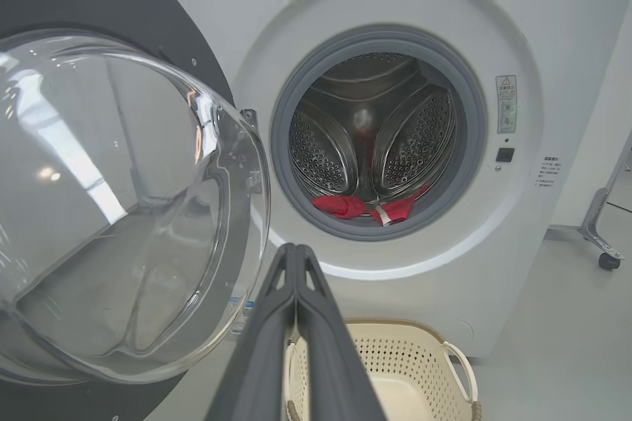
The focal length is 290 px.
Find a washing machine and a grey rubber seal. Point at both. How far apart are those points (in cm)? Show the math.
Washing machine: at (413, 101), depth ≈ 71.7 cm
Grey rubber seal: at (382, 38), depth ≈ 38.6 cm
Difference in the image plane ≈ 18.5 cm
Depth difference = 71.7 − 38.6 = 33.1 cm
Straight-line distance = √(difference in the image plane² + depth difference²) = √(18.5² + 33.1²) = 37.9 cm
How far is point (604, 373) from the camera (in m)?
0.606
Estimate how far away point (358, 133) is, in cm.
78.4
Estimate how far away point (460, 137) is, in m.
0.433
